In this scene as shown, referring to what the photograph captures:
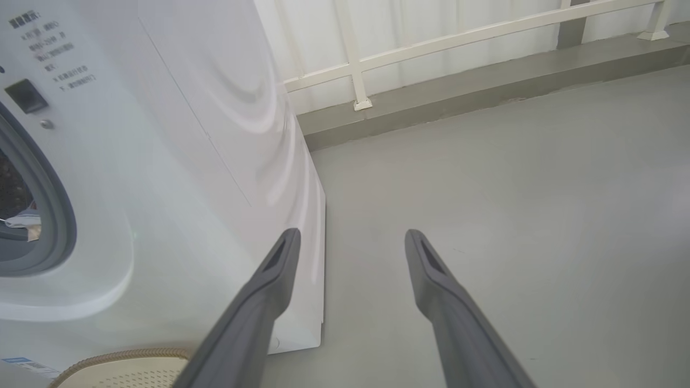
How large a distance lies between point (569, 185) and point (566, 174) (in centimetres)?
4.1

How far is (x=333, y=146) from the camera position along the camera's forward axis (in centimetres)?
107.0

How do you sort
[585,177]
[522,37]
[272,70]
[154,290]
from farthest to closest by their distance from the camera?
[522,37] > [585,177] > [272,70] > [154,290]

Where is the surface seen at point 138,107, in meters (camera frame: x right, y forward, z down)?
(-0.148, 0.185, -0.079)

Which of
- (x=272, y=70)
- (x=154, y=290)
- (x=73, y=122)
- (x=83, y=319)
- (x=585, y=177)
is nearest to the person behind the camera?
(x=73, y=122)

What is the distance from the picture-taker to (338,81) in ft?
3.663

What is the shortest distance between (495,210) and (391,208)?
0.245 metres

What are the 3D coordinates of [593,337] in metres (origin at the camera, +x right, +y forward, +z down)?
(0.364, 0.377, 0.177)

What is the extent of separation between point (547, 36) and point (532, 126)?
1.879ft

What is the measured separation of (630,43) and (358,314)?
1438mm

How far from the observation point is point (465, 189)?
0.684m

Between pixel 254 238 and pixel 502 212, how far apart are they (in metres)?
0.545

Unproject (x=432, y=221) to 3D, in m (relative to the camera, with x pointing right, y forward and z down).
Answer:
(0.205, 0.632, 0.011)

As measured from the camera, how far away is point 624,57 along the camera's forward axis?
34.39 inches

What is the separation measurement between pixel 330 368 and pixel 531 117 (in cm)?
95.2

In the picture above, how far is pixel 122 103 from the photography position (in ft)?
0.595

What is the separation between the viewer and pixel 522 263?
1.620 ft

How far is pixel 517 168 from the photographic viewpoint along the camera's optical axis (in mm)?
690

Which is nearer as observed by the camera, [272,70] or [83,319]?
[83,319]

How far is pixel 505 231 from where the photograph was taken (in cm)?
55.8

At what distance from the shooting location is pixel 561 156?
0.681 m

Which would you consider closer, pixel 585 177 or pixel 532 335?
pixel 532 335

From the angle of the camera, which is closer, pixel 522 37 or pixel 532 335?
pixel 532 335
